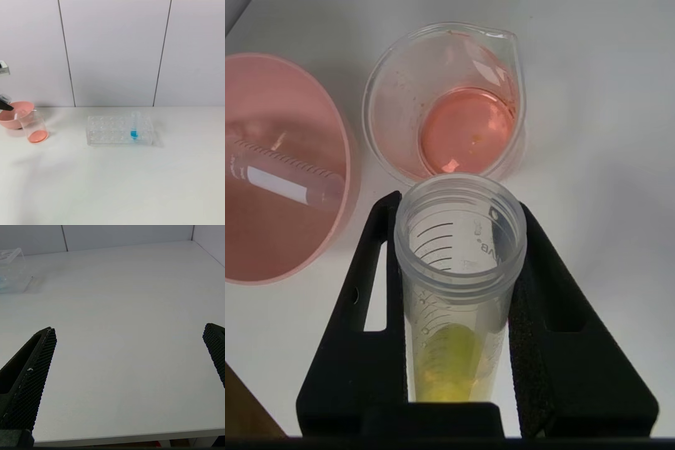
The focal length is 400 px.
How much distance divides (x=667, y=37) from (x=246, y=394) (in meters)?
1.35

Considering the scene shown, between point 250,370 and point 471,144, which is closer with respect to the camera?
point 471,144

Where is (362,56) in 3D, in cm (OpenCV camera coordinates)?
(-7.0, -13.4, 31.3)

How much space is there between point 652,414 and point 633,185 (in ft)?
0.80

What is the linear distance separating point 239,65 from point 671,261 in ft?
1.05

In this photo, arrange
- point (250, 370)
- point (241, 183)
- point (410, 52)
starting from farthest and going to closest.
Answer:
point (250, 370), point (241, 183), point (410, 52)

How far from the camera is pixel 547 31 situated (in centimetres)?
29.0

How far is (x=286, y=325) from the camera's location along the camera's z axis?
343 millimetres

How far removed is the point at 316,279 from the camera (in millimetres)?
336

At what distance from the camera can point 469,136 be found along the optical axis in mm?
301

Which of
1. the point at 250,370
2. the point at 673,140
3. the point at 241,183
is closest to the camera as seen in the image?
the point at 673,140

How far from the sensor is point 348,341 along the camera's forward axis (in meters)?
0.08

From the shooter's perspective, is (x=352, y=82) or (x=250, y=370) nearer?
(x=352, y=82)

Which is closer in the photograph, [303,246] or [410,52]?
[410,52]

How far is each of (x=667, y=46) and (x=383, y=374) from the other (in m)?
0.30

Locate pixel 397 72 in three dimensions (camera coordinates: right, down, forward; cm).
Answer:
(-3.0, -8.5, 22.2)

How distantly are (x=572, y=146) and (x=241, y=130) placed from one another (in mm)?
251

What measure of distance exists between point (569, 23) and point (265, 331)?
0.35 metres

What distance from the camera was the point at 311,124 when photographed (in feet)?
1.00

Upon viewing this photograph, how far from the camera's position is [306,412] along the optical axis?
64 millimetres

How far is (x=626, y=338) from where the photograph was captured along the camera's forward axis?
29.1cm

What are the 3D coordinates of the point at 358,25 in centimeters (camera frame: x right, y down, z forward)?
(-7.3, -15.8, 31.2)

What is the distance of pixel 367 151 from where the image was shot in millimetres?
323
